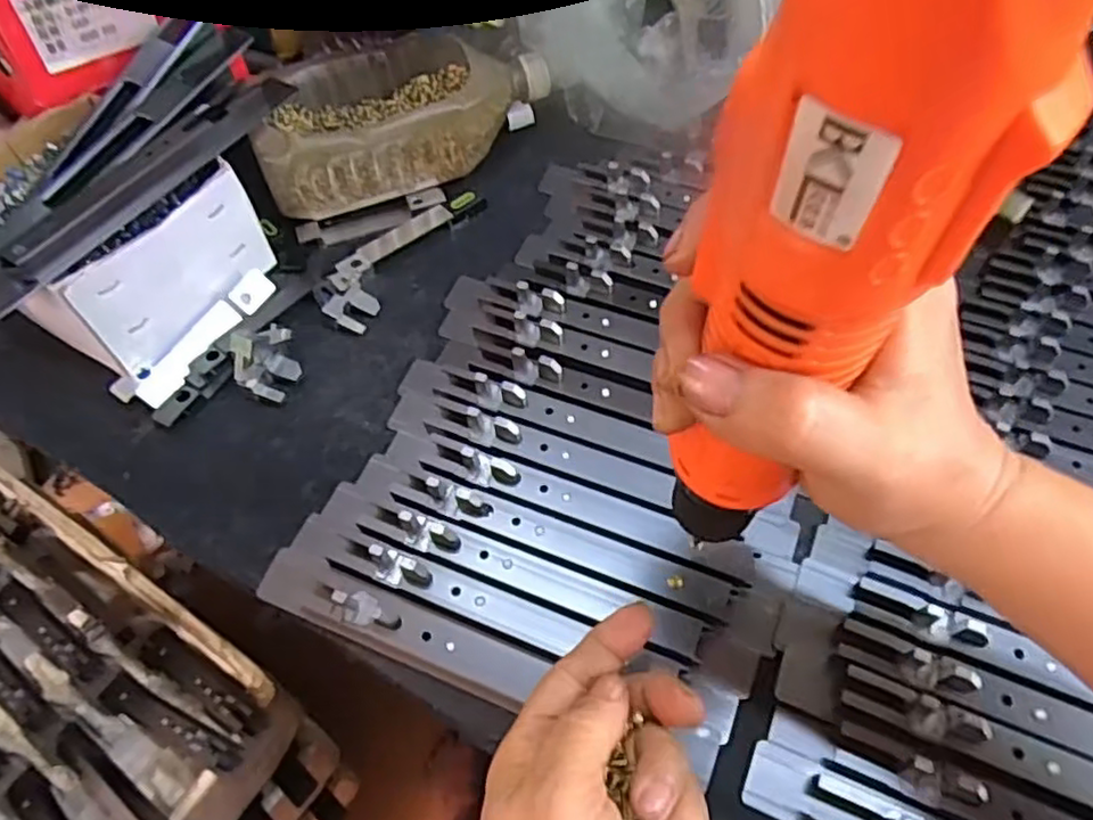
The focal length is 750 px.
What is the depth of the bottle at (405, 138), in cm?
51.7
